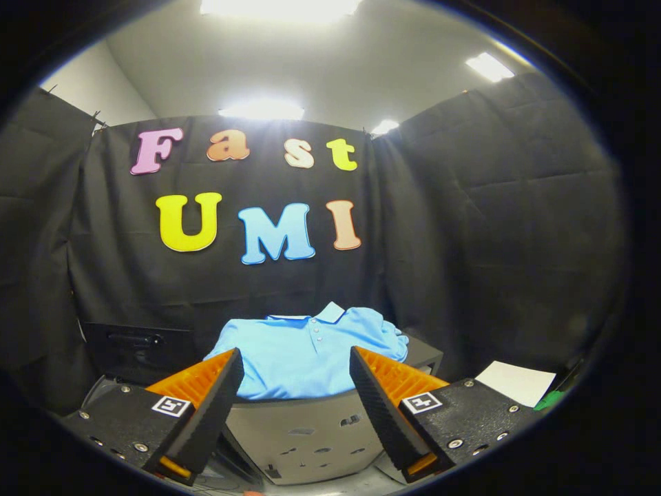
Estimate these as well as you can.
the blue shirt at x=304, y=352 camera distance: 13 inches
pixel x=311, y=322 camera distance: 17 inches
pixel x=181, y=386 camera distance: 3 inches
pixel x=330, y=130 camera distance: 51 inches
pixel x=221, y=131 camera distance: 39 inches
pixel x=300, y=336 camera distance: 15 inches
